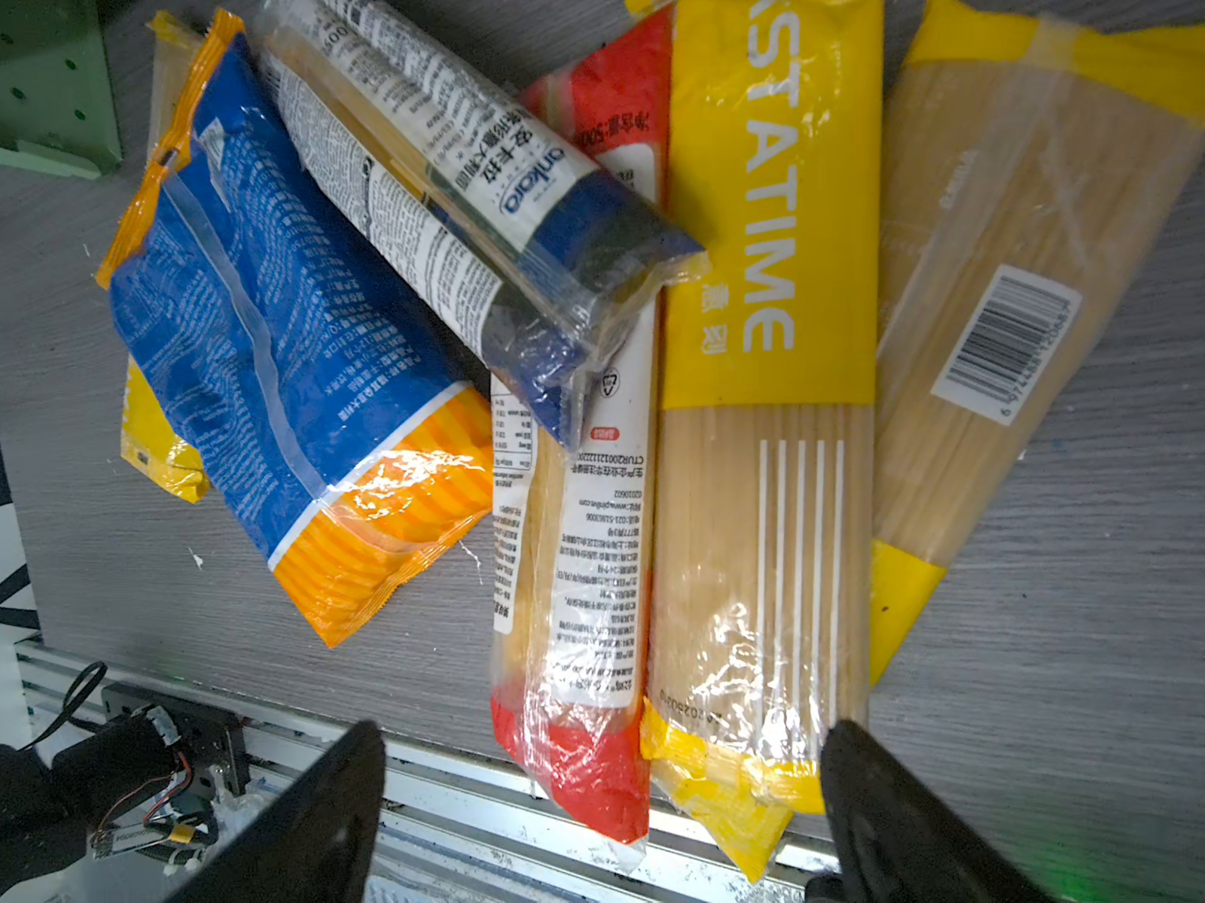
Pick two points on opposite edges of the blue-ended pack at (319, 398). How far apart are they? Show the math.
Actual span ≈ 25.5 cm
Edge pixels: (157, 148), (427, 565)
Apparent span = √((427 - 157)² + (565 - 148)²) = 497 px
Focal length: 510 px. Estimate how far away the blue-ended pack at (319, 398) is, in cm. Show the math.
Distance = focal length · actual span / apparent span = 510 · 25.5 / 497 = 26.2 cm
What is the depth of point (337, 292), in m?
0.225
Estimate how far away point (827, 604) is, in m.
0.156
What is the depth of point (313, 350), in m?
0.226
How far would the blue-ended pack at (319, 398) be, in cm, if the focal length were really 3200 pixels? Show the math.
Distance = focal length · actual span / apparent span = 3200 · 25.5 / 497 = 164.2 cm
